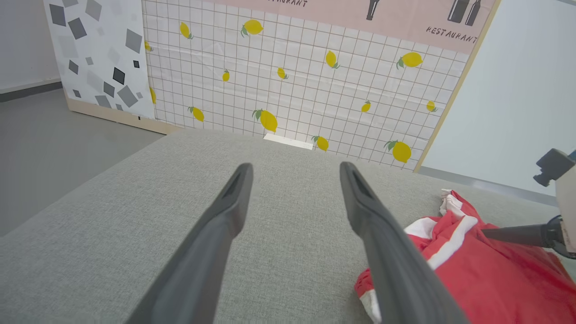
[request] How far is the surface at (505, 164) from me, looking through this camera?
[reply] 98cm.
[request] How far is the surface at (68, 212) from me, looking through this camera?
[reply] 25cm.
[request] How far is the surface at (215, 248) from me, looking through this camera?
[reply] 7cm.
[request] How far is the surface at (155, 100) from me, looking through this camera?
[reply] 103cm.
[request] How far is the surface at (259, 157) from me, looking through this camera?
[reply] 40cm.
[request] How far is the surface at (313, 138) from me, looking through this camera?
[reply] 97cm.
